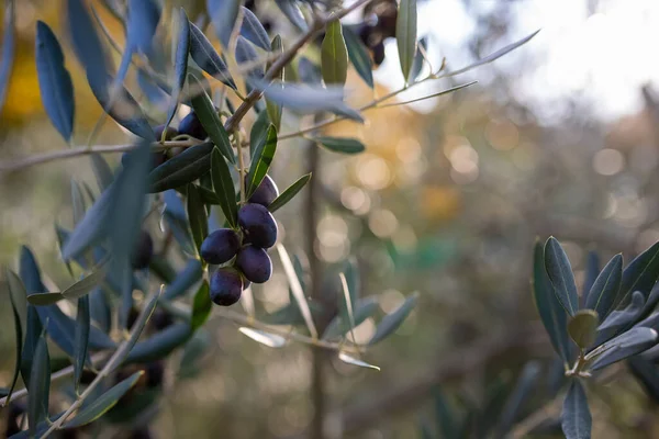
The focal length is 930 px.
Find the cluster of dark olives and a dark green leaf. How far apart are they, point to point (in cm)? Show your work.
Cluster of dark olives: at (243, 247), depth ≈ 37.9 cm
Dark green leaf: at (126, 222), depth ≈ 26.9 cm
Difference in the image plane ≈ 2.6 cm
Depth difference = 37.9 − 26.9 = 11.0 cm
Straight-line distance = √(difference in the image plane² + depth difference²) = √(2.6² + 11.0²) = 11.3 cm
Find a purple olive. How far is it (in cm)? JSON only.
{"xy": [258, 225], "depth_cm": 36.7}
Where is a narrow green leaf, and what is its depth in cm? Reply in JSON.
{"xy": [18, 322], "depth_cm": 39.7}
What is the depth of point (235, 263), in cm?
38.2
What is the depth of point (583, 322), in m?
0.356
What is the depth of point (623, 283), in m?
0.395
